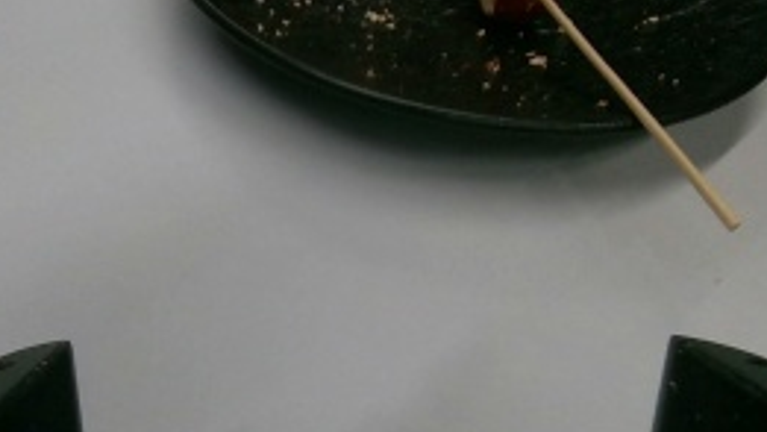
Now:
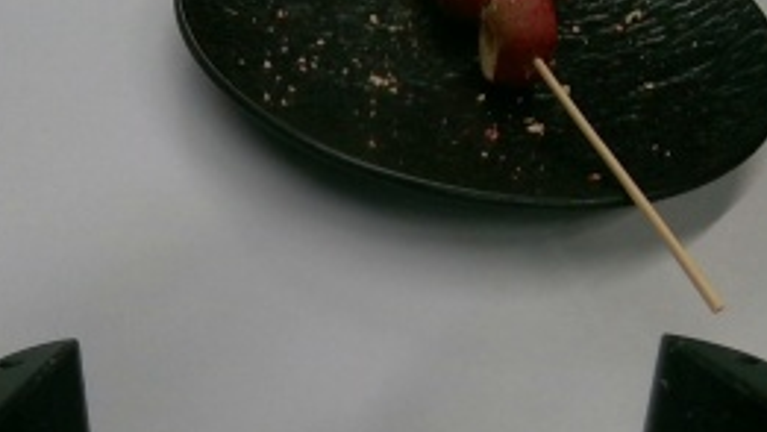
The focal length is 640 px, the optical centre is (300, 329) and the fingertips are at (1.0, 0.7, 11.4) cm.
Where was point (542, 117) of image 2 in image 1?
[545, 51]
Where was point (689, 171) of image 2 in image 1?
[698, 98]
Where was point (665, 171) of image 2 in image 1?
[674, 98]
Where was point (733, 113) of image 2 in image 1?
[741, 42]
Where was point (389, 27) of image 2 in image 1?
out of view
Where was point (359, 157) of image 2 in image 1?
[358, 84]
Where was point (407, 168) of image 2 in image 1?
[408, 96]
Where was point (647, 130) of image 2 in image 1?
[653, 61]
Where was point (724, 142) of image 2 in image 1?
[733, 69]
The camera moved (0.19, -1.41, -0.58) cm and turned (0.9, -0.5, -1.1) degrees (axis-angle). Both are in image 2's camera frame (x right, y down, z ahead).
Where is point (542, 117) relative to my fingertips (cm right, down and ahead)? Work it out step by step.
In image 1: (545, 51)
Lens distortion: small
Without the rotation = (545, 51) rotated by (-0.9, 0.5, 1.1) degrees = (555, 67)
Disparity in y = 67 - 117 = -50 px
Pixels from centre = 67 - 329 = -262 px
Depth = (focal length · move down - pixels from centre · move ahead) / disparity = (640 · (-1.41) - (-262) · (-0.58)) / (-50) = (-902.4 - 151.96) / (-50) = -1054.36 / (-50) = 21.1 cm
Right of the camera = (x - centre x) · depth / focal length = (542 - 300) · 21.1 / 640 = 8.0 cm
Down from the camera = (y - centre y) · depth / focal length = (117 - 329) · 21.1 / 640 = -7.0 cm
From the fingertips = (right, down, depth) - fingertips = (8.0, -7.0, 21.1) - (1.0, 0.7, 11.4) = (7.0, -7.7, 9.7) cm
Would closing now pinch that exact spot? no
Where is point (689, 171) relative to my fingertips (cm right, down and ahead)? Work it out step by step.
In image 1: (698, 98)
Lens distortion: small
Without the rotation = (698, 98) rotated by (-0.9, 0.5, 1.1) degrees = (708, 116)
Disparity in y = 116 - 171 = -55 px
Pixels from centre = 116 - 329 = -213 px
Depth = (focal length · move down - pixels from centre · move ahead) / disparity = (640 · (-1.41) - (-213) · (-0.58)) / (-55) = (-902.4 - 123.54) / (-55) = -1025.94 / (-55) = 18.7 cm
Right of the camera ≈ 11.5 cm
Down from the camera ≈ -4.7 cm
From the fingertips = (right, down, depth) - fingertips = (11.5, -4.7, 18.7) - (1.0, 0.7, 11.4) = (10.5, -5.4, 7.3) cm
Would closing now pinch that exact spot? no
